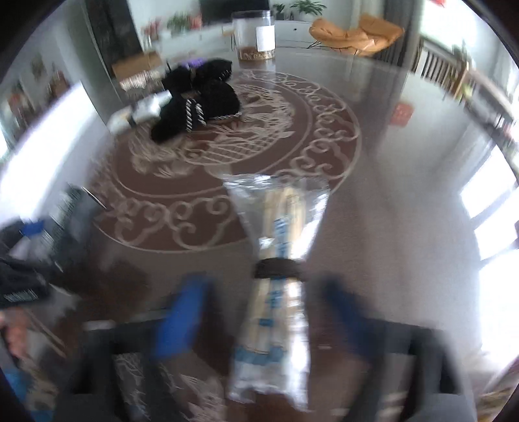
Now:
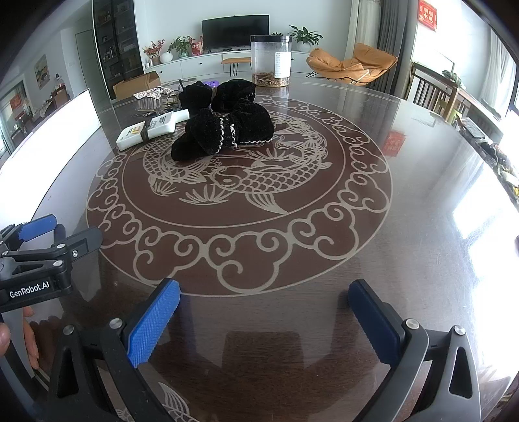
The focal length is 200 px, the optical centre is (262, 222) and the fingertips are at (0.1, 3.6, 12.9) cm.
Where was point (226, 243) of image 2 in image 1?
[183, 208]
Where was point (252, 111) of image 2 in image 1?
[219, 90]
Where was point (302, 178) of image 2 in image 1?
[259, 147]
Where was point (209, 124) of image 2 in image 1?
[177, 107]
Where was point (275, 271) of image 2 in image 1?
[220, 231]
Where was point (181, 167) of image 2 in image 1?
[158, 145]
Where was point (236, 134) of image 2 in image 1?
[203, 112]
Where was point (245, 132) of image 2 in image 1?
[211, 110]
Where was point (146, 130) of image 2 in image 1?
[131, 115]
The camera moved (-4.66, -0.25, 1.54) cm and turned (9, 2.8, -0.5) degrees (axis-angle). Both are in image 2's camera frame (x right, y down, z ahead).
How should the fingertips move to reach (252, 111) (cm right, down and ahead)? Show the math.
Same point in image 1: (219, 90)
Lens distortion: too large to triangulate
Estimated depth ≈ 18.2 cm
Right of the camera ≈ -1.0 cm
Down from the camera ≈ -11.3 cm
From the fingertips = (right, down, depth) - fingertips = (-1.0, -11.3, 18.2) - (0.1, 3.6, 12.9) = (-1.1, -14.9, 5.3) cm
Is that point where the fingertips would close? no
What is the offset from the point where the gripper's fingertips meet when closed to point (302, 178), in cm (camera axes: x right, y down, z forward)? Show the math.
Same point in image 1: (259, 147)
Lens distortion: small
Corrected for the turn = (259, 147) rotated by (-9, -2.8, 0.5) degrees = (250, 181)
Disparity in x = 250 - 302 = -52 px
Pixels from centre = 250 - 262 = -12 px
Depth = (focal length * move right - pixels from centre * move ahead) / disparity = (200 * (-4.66) - (-12) * 1.54) / (-52) = (-932 - (-18.48)) / (-52) = -913.52 / (-52) = 17.6 cm
Right of the camera ≈ 3.6 cm
Down from the camera ≈ -4.0 cm
From the fingertips = (right, down, depth) - fingertips = (3.6, -4.0, 17.6) - (0.1, 3.6, 12.9) = (3.5, -7.6, 4.7) cm
Is that point where the fingertips would close? no
